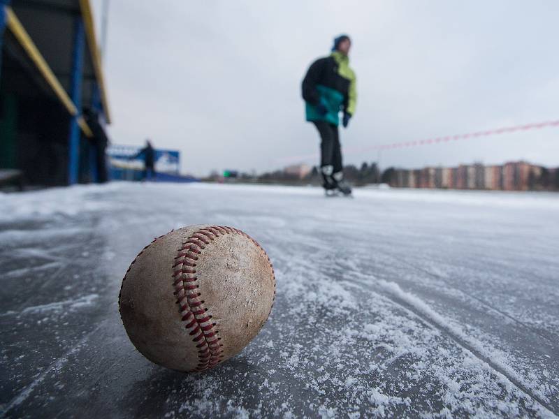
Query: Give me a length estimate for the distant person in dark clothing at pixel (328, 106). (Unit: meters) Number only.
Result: 1.75
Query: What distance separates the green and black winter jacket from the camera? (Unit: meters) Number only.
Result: 4.18
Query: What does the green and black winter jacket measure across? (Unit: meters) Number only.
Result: 0.61
